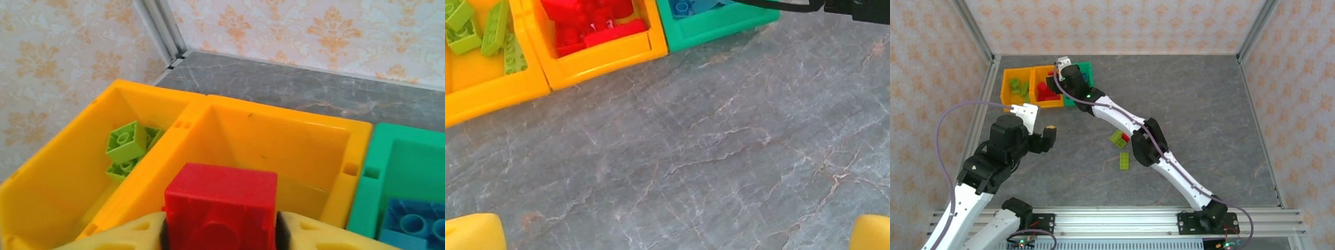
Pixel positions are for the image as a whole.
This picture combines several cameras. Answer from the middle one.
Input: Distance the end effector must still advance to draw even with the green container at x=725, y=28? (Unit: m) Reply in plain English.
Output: Along where the gripper points, the separation between its tips and the green container at x=725, y=28 is 0.308 m.
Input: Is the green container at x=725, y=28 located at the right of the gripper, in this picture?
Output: yes
